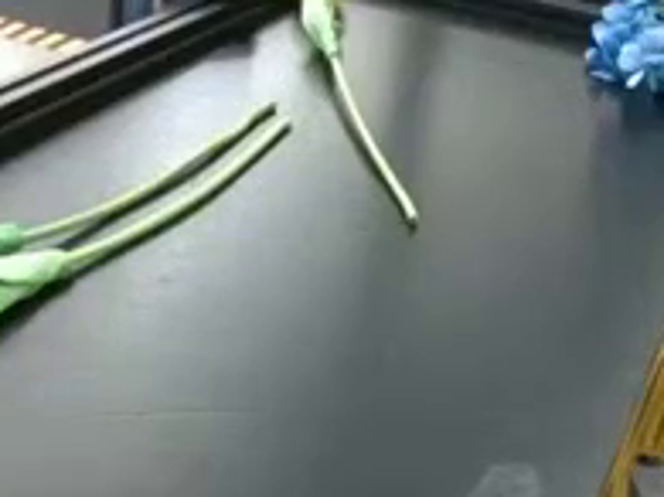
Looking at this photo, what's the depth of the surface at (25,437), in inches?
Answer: 13.0 inches
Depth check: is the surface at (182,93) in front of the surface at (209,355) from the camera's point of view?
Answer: nope
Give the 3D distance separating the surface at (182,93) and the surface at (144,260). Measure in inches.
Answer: 6.6 inches
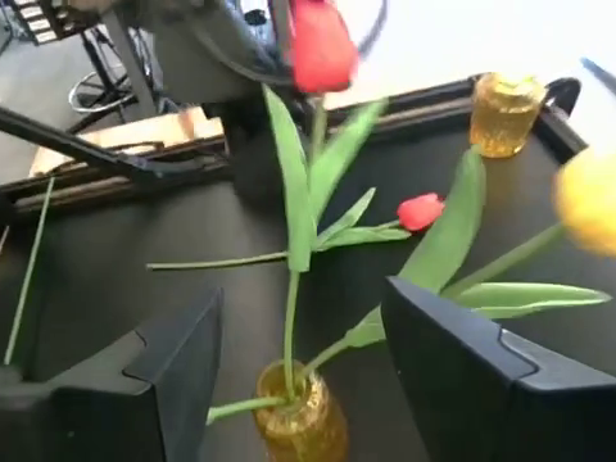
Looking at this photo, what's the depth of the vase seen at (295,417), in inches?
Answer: 10.2 inches
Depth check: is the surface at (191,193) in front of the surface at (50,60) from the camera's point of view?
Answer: yep
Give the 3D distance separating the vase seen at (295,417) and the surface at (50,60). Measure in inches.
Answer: 139.9 inches
